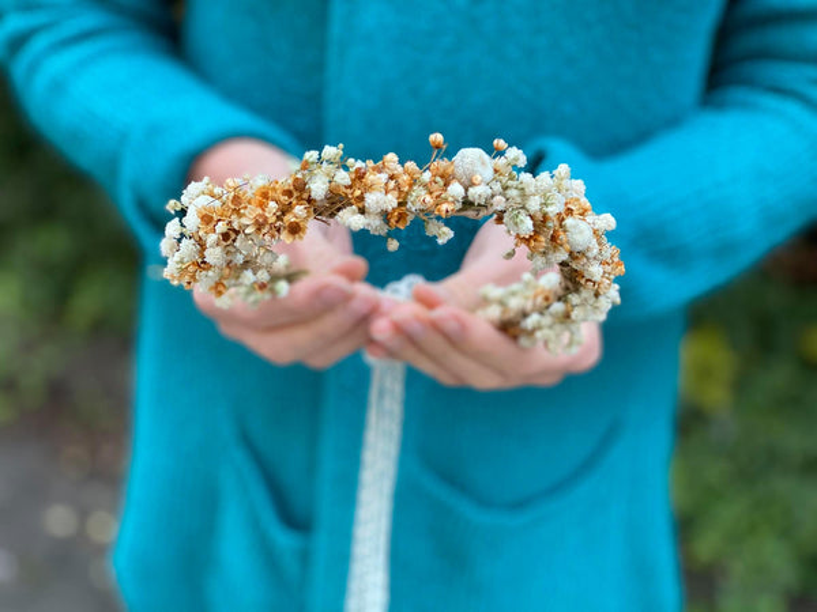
Q: Compute the real length of the dried flower wreath.
A: 175 mm
